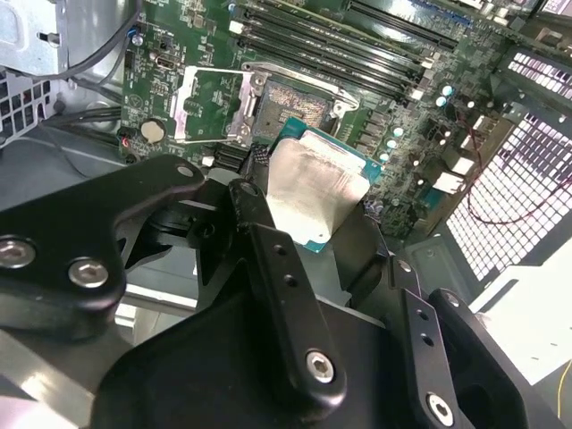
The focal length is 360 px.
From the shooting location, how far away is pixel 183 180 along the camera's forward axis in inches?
3.86

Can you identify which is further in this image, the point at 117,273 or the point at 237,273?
the point at 237,273

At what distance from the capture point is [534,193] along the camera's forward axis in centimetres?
23.8

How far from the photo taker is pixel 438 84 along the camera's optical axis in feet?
0.949

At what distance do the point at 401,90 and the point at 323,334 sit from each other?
0.268 m

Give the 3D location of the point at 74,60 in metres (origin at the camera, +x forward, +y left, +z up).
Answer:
(0.298, 0.178, 0.130)

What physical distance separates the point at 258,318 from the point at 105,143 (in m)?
0.330

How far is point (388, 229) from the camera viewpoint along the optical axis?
0.378m

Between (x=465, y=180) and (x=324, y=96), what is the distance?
142 mm

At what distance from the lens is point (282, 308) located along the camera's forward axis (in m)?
0.069

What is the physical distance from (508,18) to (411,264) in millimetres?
195

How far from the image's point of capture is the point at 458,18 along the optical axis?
259 millimetres

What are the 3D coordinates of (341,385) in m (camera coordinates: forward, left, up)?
(0.061, -0.010, -0.030)

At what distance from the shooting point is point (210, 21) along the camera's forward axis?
268 millimetres

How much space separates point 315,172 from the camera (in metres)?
0.142

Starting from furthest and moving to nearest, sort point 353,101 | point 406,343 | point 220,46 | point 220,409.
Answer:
point 353,101 → point 220,46 → point 406,343 → point 220,409

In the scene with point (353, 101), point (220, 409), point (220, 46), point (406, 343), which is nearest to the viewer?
point (220, 409)

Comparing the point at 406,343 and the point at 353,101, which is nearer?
the point at 406,343

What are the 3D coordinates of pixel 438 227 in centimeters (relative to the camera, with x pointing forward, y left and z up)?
(33.5, -14.6, -1.4)

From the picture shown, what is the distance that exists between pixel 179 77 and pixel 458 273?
0.279 metres

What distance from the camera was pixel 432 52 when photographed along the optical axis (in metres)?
0.274

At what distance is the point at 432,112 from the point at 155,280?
0.259m

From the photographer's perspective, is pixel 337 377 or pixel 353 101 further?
pixel 353 101
